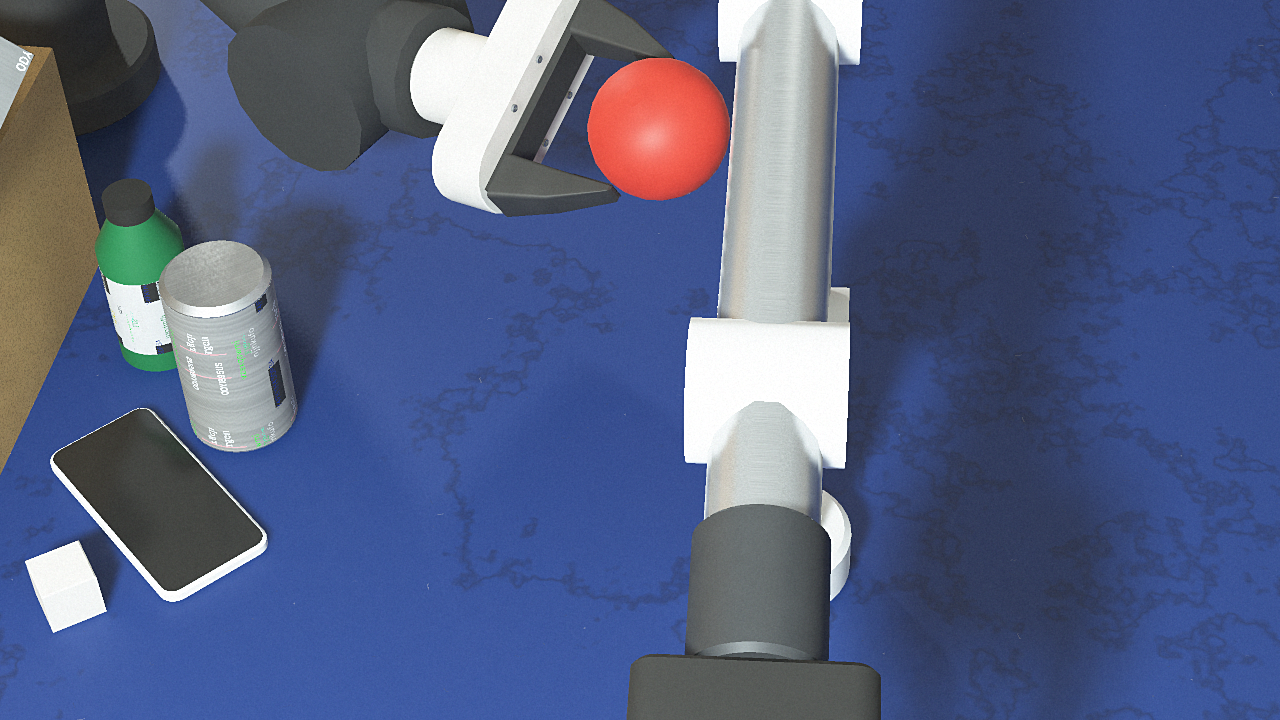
(1) Check whether the spot at (712,629) lies at a greater depth than the bottle near (137,271). Return a boolean.
Solution: false
(2) Give me the range from the camera to the spot at (120,147). [m] Answer in a sentence.
Solution: As far as I can tell, the spot at (120,147) is 1.63 m from the camera.
(3) What's the distance from my viewpoint to the block near (66,586)? [m] Answer in a sentence.
Solution: From the viewpoint of this photo, the block near (66,586) is 1.30 m away.
(4) How far away does the phone near (159,504) sit from the point where this was shot? [m] Answer in a sentence.
Solution: The phone near (159,504) sits 1.38 m from the camera.
(5) Of the spot at (160,61) and the spot at (548,503), is the latter farther from the camera? Return a boolean.
Solution: false
